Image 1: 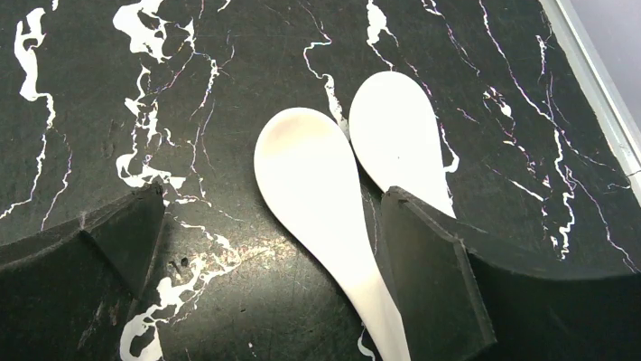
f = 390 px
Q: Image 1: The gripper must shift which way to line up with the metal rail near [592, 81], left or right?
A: right
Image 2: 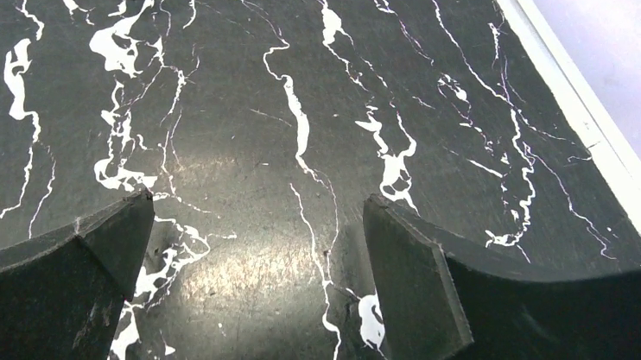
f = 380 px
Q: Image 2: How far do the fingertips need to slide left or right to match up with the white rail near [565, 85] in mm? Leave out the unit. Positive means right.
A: 178
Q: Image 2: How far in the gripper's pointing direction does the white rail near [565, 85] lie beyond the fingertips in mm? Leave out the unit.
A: 86
